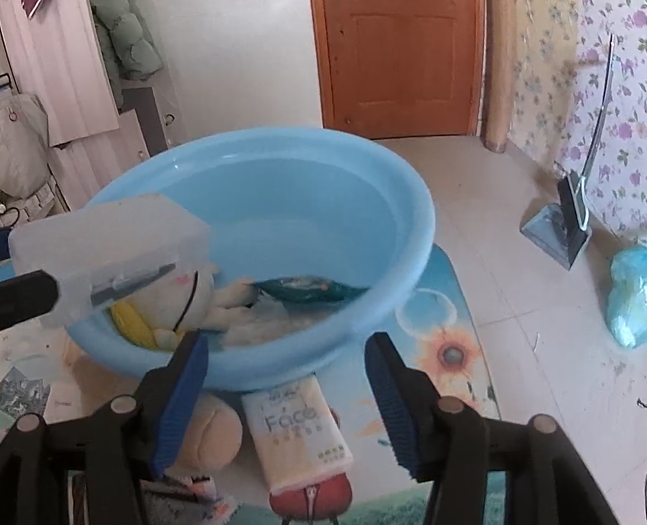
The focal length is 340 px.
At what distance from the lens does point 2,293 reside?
0.282 ft

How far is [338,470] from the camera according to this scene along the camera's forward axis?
15.7cm

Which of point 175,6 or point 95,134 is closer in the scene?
point 95,134

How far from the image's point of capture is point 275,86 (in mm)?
1401

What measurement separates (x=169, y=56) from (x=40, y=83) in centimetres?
73.0

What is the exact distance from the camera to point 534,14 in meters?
0.98

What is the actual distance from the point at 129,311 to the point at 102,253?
0.06 m

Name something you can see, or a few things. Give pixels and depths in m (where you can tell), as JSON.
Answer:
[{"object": "dustpan", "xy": [564, 229], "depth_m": 1.059}, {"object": "clear plastic box", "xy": [112, 257]}, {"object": "tan plush toy", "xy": [207, 436], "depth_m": 0.143}, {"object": "green snack packet", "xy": [307, 288]}, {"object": "Face tissue pack", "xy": [296, 430], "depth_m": 0.166}, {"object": "round blue basin", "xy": [408, 218], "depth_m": 0.196}]

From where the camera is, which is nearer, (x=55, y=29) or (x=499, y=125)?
(x=55, y=29)

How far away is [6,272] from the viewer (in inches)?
11.99

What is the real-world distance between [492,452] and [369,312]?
0.250 feet

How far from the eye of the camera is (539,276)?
3.147 ft

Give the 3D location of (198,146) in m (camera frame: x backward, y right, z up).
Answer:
(-0.283, -0.111, 0.105)

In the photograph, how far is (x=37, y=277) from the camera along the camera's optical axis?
99mm

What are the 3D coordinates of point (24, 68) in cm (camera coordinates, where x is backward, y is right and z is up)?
(-55.5, -80.9, 53.7)

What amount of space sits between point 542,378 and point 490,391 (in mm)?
733

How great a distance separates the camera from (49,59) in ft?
1.85

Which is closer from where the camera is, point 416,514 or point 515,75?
point 416,514
